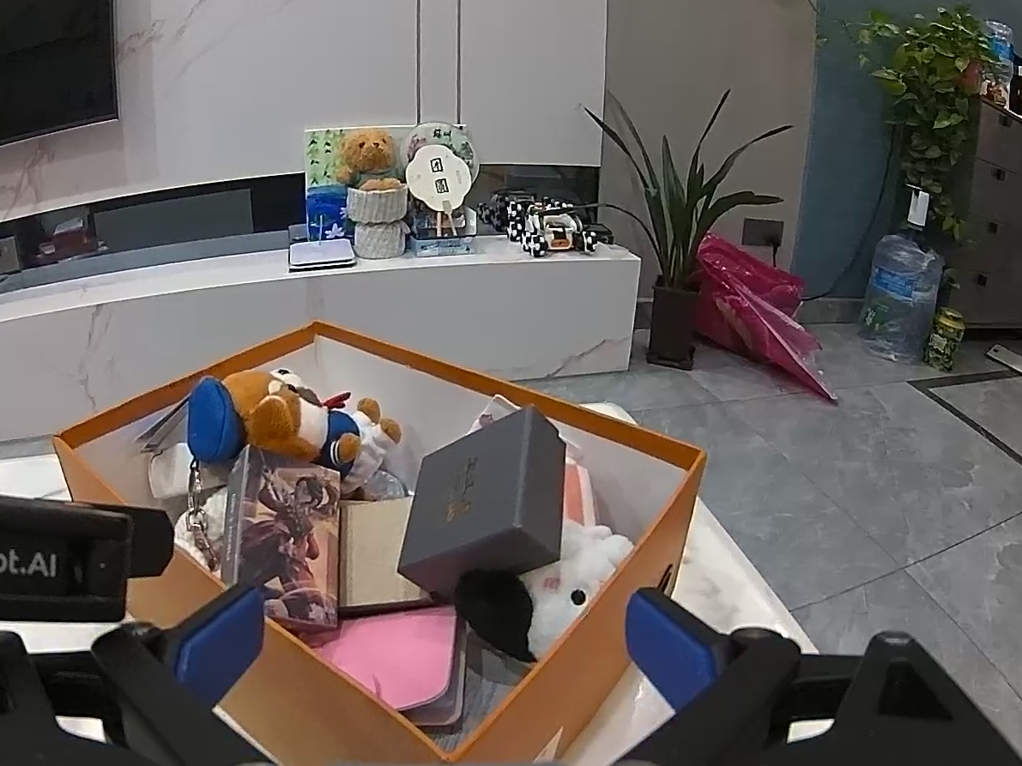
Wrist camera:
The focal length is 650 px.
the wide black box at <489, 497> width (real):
8.2 cm
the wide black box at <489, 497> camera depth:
28.9 cm
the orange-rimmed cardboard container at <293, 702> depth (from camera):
23.0 cm
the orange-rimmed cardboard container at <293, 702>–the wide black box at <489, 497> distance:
12.4 cm
